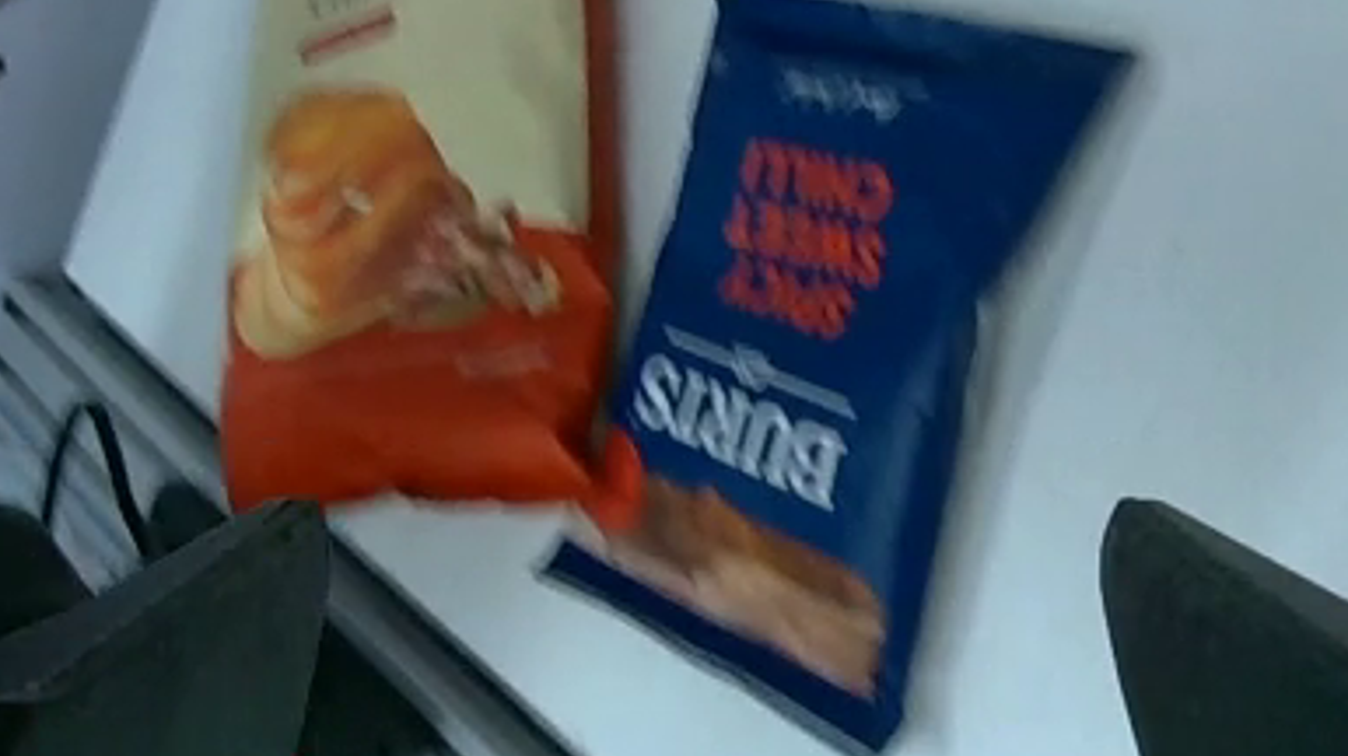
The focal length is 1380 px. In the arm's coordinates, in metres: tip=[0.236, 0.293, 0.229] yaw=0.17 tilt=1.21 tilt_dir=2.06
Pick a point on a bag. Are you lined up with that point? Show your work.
Bag: pixel (877, 155)
Going straight down, the gripper lands at: (1307, 591)
Error right in the picture ≈ -0.091 m
Error up in the picture ≈ 0.117 m
Picture right, in the arm's axes = (cos(yaw), sin(yaw)) = (cos(0.17), sin(0.17)) = (0.986, 0.169)
Picture up, in the arm's axes = (-sin(yaw), cos(yaw)) = (-0.169, 0.986)
Move = error right · picture right + error up · picture up = -0.091 · (0.986, 0.169) + 0.117 · (-0.169, 0.986) = (-0.109, 0.100) m
Target = tip + move = (0.236, 0.293) + (-0.109, 0.100) = (0.127, 0.393) m
Distance to move = √((-0.109)² + 0.100²) = 0.148 m
Lined up (within 0.02 m)? 0.148 ≥ 0.02, so no
